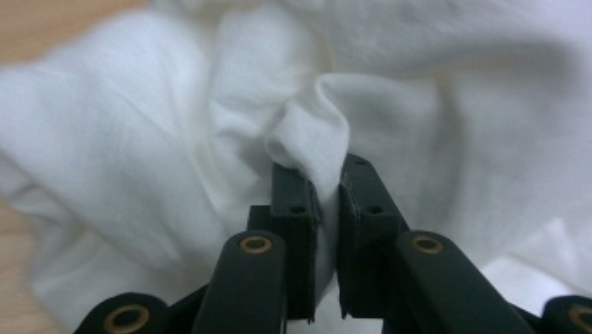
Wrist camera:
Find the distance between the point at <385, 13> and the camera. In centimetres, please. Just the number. 11.5
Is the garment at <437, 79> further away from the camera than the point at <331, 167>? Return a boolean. true
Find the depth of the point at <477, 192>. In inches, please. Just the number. 4.6
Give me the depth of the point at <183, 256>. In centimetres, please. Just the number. 10.0
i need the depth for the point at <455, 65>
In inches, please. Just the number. 4.7
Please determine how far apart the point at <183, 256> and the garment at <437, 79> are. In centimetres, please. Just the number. 9.5
